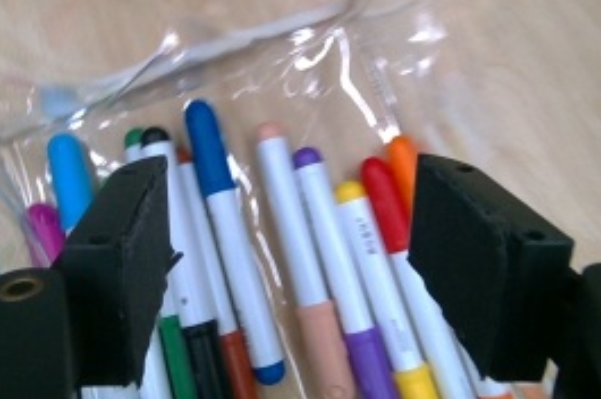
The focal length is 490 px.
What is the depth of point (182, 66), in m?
0.255
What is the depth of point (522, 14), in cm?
27.8
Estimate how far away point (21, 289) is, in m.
0.068
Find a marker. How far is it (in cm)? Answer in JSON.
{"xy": [218, 187], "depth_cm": 23.3}
